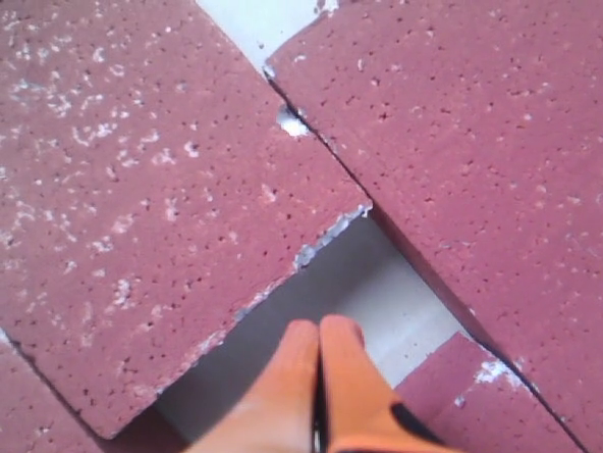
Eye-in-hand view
Centering the tool tip on the brick at pixel (161, 203) calls for a sideways translation of 5.4 cm left.
For the fingertips to be even with the brick at pixel (161, 203), the arm must advance 6.0 cm.
